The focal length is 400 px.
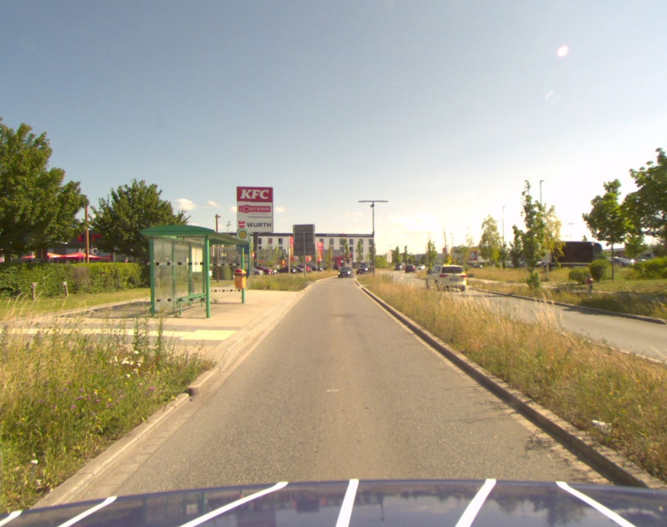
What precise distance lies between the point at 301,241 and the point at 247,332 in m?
36.5

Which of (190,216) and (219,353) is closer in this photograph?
(219,353)

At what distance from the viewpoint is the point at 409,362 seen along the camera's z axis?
7.02 meters

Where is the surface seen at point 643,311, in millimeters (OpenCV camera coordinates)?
(9677, 1497, 12032)

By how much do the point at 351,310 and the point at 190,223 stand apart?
16.0 meters

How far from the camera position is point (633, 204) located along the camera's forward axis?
1995 cm

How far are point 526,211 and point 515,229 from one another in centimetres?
112

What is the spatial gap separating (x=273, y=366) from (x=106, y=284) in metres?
17.1

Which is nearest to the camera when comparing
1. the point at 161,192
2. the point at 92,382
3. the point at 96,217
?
the point at 92,382

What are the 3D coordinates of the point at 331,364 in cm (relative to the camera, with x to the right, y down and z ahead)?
(-1, 182, 721)

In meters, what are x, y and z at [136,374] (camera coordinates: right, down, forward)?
(-2.32, 1.32, 4.86)

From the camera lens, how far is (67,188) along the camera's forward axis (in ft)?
55.9

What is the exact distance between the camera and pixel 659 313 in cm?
1132

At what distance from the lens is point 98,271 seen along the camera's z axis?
19.9 meters

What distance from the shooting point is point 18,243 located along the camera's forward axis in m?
15.1

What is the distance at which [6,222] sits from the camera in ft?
51.9

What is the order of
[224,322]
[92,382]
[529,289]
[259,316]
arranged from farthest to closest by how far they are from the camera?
[529,289], [259,316], [224,322], [92,382]

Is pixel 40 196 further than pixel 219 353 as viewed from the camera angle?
Yes

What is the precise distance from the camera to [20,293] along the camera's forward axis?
49.7ft

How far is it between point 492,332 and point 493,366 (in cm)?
237

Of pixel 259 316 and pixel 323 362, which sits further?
pixel 259 316

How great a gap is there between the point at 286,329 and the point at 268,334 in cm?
81

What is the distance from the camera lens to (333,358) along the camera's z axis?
302 inches
